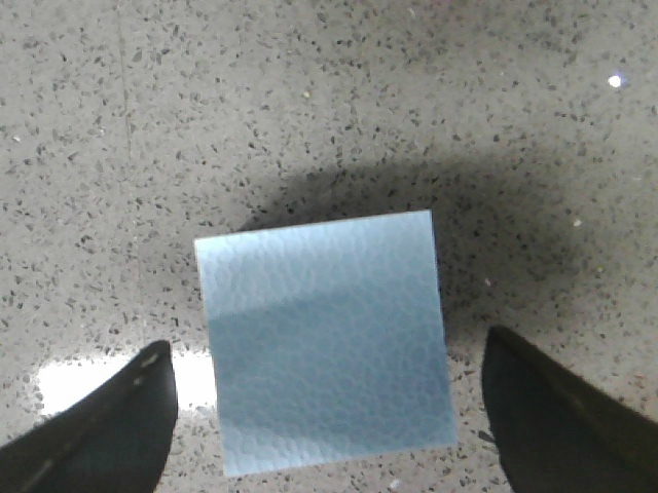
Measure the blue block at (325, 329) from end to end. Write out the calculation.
Actual size ≈ 6.0 cm
Endpoints: (312, 223), (342, 459)
Size in pixels = √((342 − 312)² + (459 − 223)²) = 238 px
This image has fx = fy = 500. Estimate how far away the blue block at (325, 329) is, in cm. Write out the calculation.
Depth = focal length × actual size / size in pixels = 500 × 6.0 / 238 = 12.6 cm
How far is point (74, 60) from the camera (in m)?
0.184
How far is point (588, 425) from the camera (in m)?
0.074
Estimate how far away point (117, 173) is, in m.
0.185
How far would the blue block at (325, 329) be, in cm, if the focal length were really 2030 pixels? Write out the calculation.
Depth = focal length × actual size / size in pixels = 2030 × 6.0 / 238 = 51.2 cm
